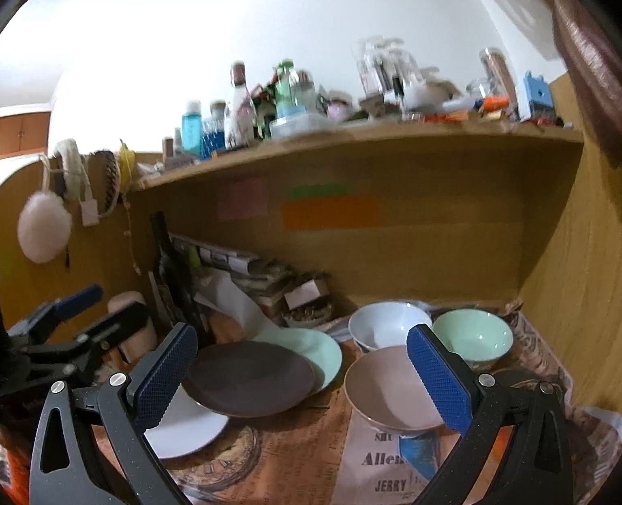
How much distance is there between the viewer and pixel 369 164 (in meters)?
0.454

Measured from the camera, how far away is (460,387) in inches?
2.47

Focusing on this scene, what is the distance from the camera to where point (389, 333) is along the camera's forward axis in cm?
44.2

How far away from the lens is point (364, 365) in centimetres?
31.1

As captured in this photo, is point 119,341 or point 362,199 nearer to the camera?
point 119,341

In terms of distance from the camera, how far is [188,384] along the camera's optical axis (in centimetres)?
29.0

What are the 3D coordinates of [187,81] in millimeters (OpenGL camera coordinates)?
(-354, 507, -540)

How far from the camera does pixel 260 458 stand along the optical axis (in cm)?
20.7

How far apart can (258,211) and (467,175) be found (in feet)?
1.496

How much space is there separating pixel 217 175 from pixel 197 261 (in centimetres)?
17.6

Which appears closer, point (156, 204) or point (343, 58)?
point (343, 58)

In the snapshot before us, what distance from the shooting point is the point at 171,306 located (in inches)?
15.56

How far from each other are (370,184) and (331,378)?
1.157 ft

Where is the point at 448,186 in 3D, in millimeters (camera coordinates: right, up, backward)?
(261, 126, -412)

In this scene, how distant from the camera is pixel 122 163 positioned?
36.5 centimetres

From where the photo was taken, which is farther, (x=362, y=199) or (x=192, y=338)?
(x=362, y=199)

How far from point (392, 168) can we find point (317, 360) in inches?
14.74

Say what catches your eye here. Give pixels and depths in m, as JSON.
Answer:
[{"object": "pale green plate", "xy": [316, 349], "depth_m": 0.425}, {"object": "white plate", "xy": [187, 430], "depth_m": 0.239}, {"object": "white bowl", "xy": [389, 325], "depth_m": 0.450}, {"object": "counter", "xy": [292, 454], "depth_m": 0.213}, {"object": "dark brown plate", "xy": [249, 378], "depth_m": 0.341}, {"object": "pink bowl", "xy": [389, 390], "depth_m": 0.302}]
